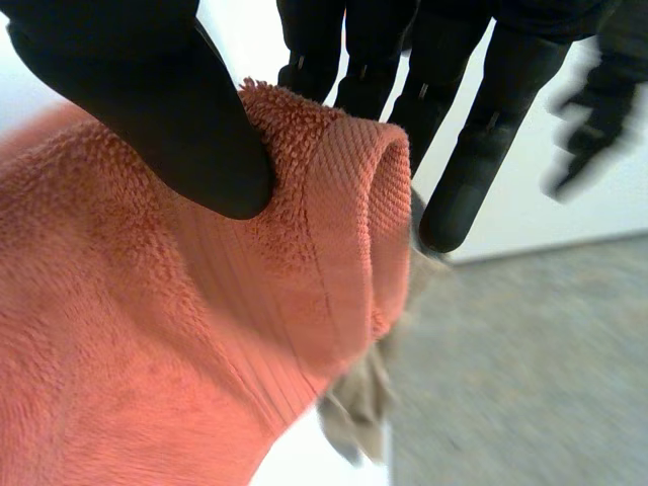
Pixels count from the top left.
Of point (579, 410) and point (428, 377), nearest the camera position is point (579, 410).
Of point (528, 452) and point (457, 277), nearest the camera position is point (528, 452).
Of point (604, 343) and point (407, 340), nearest the camera position is point (604, 343).
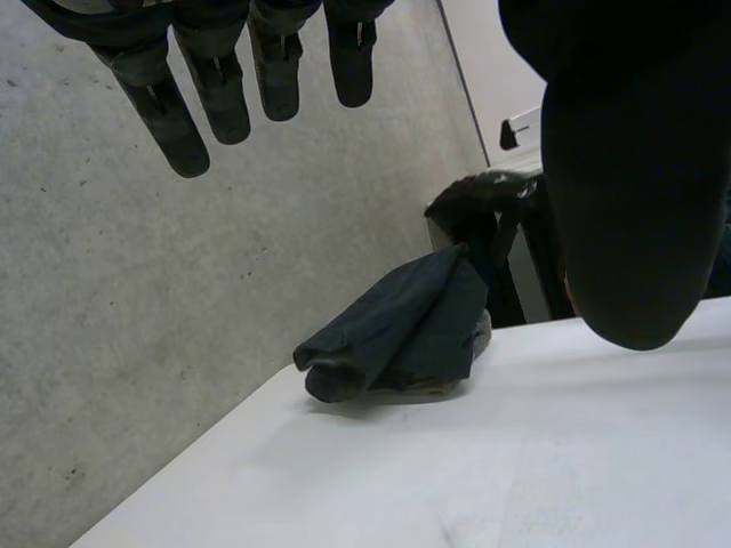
Of the dark cloth at pixel (400, 330) and point (478, 80), nearest the camera position is the dark cloth at pixel (400, 330).
Of point (649, 489) and point (419, 281), nearest the camera position is point (649, 489).
Of point (72, 451) and point (356, 235), nearest the camera position is point (72, 451).
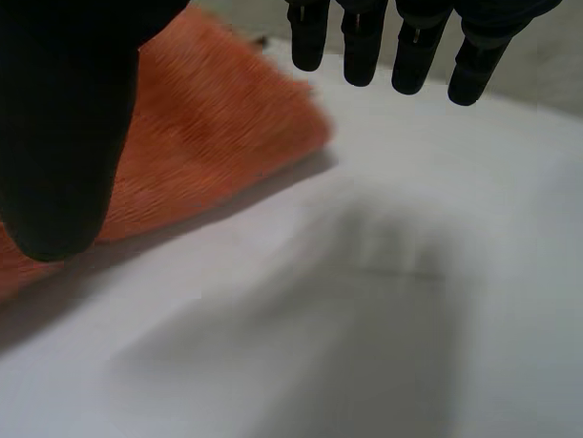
Of point (342, 229) and point (305, 175), nearest the camera position is point (342, 229).
Of point (447, 119) and point (333, 142), nearest the camera position is point (333, 142).
Of point (573, 210) and point (370, 374), nearest the camera position is point (370, 374).
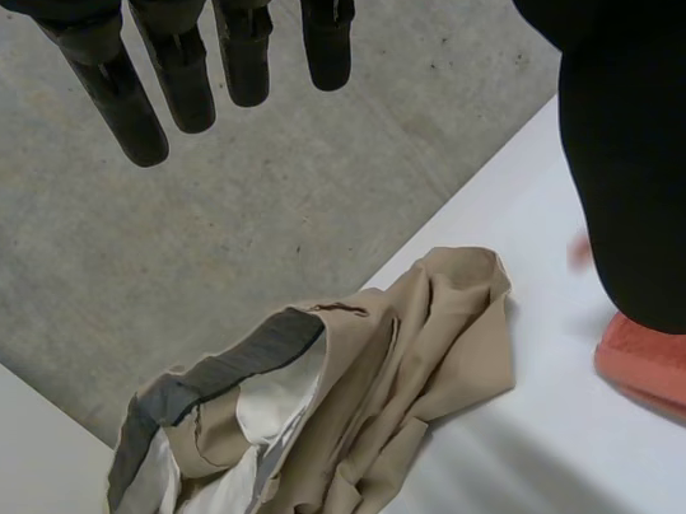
Of the beige trousers at pixel (419, 364) and point (497, 9), nearest the camera position is the beige trousers at pixel (419, 364).
Of point (559, 429) and point (61, 364), nearest the camera position is point (559, 429).
Of point (7, 489) and point (180, 279), nearest the camera position is point (7, 489).
